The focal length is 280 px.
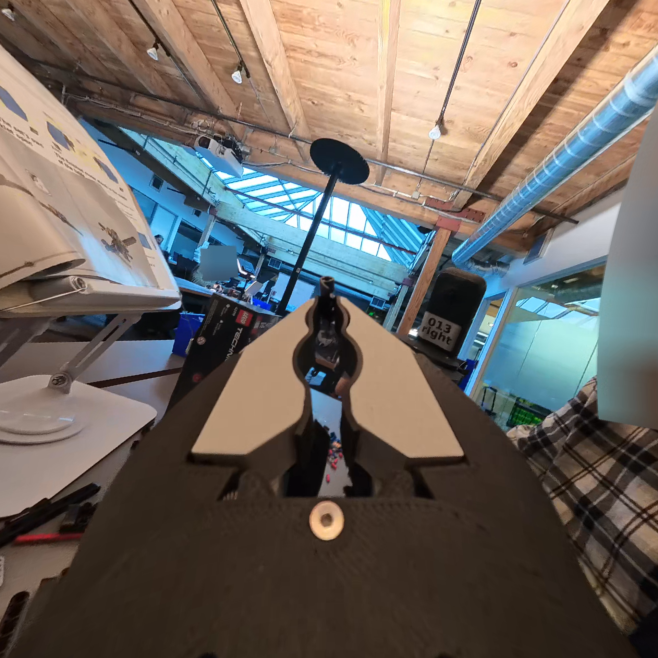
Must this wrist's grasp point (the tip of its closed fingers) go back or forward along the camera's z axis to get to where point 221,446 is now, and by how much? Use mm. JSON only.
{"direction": "back", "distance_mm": 86}

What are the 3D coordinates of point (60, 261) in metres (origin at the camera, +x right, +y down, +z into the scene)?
(-0.158, -0.040, 0.163)

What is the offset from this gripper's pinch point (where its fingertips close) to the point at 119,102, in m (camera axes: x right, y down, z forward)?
(-3.592, -3.863, 4.572)

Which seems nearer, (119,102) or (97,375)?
(97,375)

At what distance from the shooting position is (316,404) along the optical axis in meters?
0.739

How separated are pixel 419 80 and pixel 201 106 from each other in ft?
11.429

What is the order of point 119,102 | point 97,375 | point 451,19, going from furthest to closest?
point 119,102
point 451,19
point 97,375

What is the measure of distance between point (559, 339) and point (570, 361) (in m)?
0.355

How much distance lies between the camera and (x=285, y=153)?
4674 mm

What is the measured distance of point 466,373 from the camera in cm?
432.4

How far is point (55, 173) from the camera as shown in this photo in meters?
0.255

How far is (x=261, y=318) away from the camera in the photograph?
0.435m

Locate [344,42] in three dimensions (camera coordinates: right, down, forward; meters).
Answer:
(0.154, -2.766, 2.664)

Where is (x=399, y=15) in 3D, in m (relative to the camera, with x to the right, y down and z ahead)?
(0.585, -2.591, 2.282)

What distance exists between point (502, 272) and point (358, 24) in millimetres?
3776

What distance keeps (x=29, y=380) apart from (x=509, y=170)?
446.7 cm

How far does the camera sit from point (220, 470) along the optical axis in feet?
0.200

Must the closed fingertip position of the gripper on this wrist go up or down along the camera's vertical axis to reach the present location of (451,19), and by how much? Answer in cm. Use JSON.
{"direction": "up", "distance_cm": 241.9}

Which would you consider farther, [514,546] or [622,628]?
[622,628]

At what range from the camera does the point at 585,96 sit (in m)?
2.332

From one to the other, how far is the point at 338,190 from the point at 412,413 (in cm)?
501.3

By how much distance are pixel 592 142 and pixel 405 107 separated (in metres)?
2.039

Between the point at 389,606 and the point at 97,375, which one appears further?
the point at 97,375

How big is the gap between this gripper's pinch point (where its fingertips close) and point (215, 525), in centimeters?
11.6

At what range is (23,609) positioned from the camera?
157mm

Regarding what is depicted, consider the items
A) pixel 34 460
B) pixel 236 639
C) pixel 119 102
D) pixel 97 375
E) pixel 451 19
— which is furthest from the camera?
pixel 119 102

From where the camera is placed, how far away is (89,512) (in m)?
0.221
